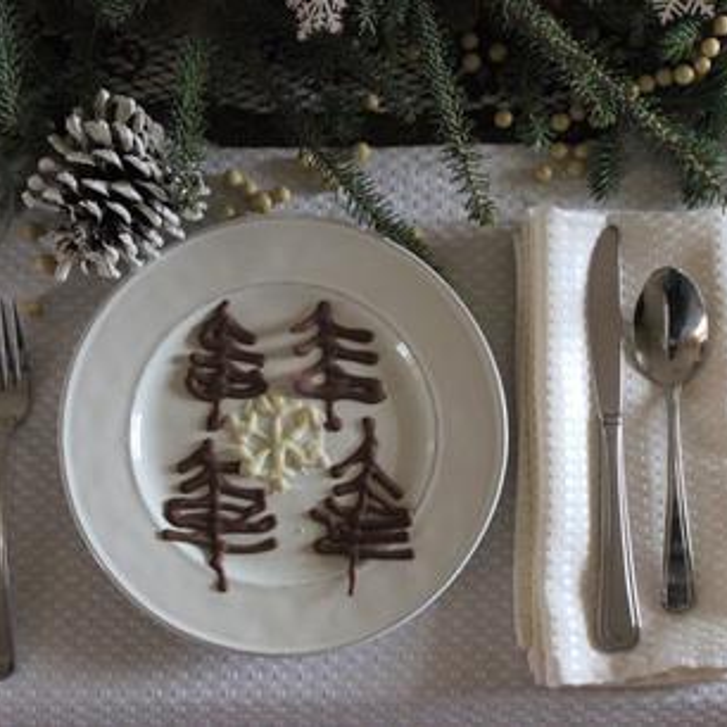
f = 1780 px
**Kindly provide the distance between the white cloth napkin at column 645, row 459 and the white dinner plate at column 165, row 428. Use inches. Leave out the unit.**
10.2

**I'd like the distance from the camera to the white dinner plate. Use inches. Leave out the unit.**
38.0

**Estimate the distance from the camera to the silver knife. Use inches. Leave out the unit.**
37.6

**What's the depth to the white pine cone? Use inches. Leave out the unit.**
36.3

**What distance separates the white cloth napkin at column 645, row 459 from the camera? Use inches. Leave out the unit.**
37.8

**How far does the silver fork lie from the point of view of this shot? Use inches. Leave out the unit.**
38.1

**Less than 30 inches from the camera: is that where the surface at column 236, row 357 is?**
no

